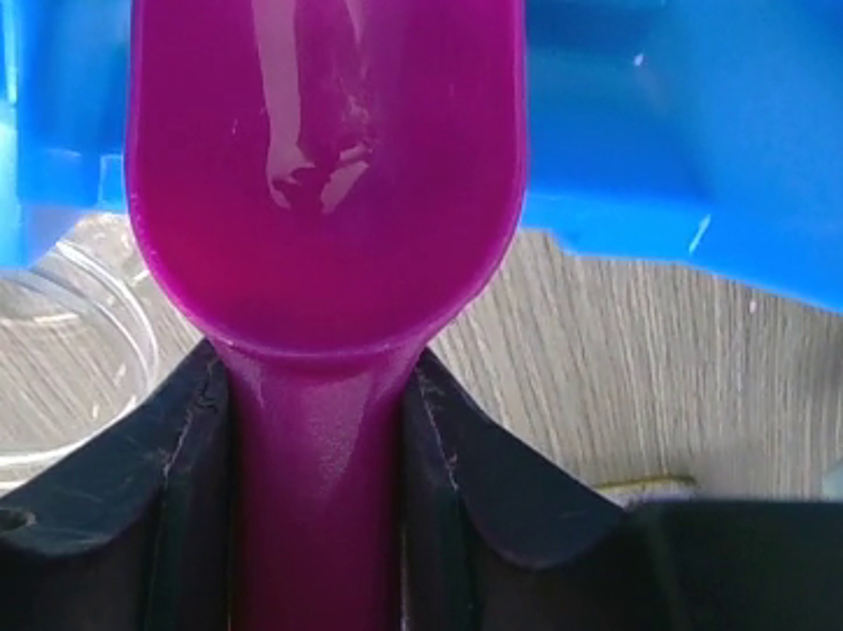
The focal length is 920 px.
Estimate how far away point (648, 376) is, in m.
0.313
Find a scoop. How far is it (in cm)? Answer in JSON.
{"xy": [327, 124], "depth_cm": 12.2}
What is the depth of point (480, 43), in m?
0.122
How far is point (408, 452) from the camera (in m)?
0.104
